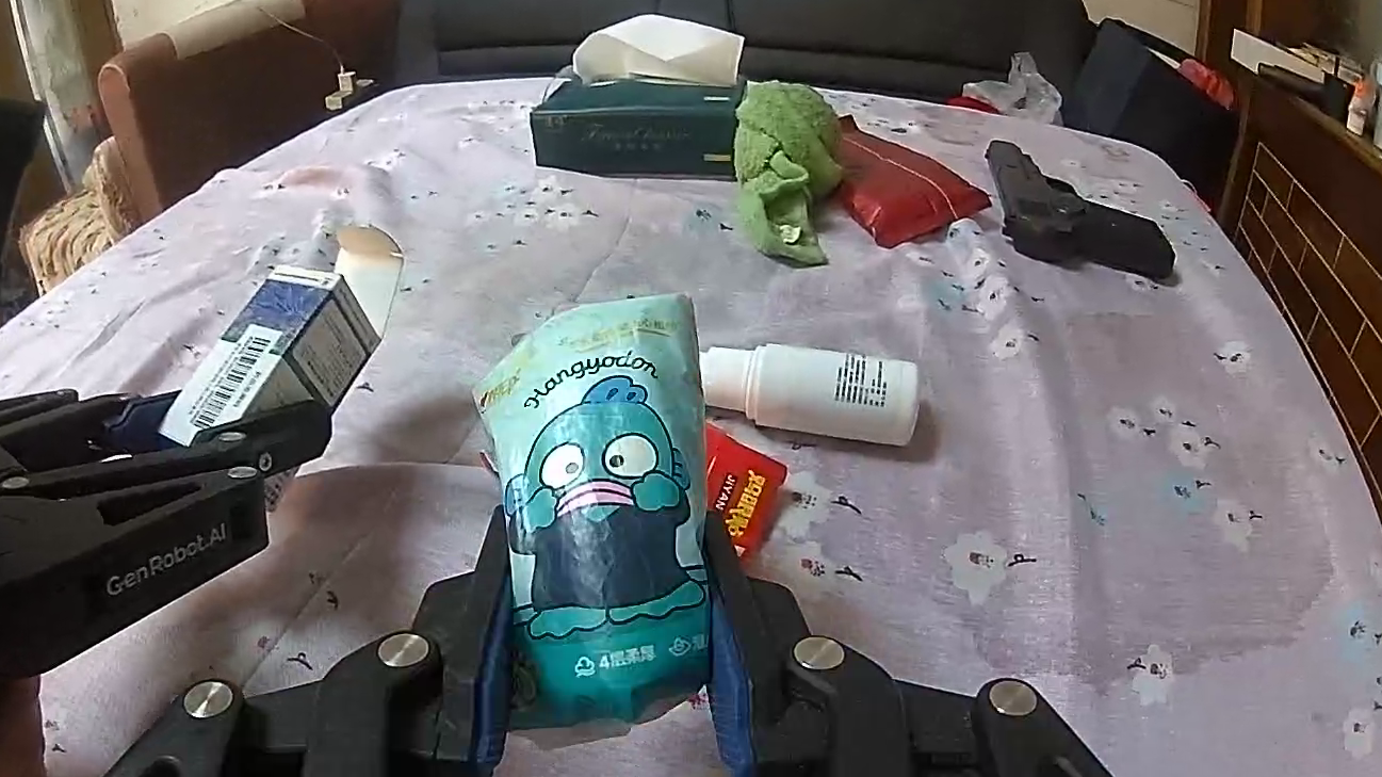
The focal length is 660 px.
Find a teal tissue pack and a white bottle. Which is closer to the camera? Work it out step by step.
Teal tissue pack: pixel (599, 474), depth ≈ 10.2 cm
White bottle: pixel (817, 391), depth ≈ 21.2 cm
Depths: 10.2 < 21.2
Answer: teal tissue pack
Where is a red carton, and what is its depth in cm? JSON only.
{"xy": [748, 506], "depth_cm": 19.6}
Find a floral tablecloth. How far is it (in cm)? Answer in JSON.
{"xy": [1094, 432], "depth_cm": 20.6}
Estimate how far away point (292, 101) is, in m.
1.576
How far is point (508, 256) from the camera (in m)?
0.359
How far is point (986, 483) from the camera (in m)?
0.196
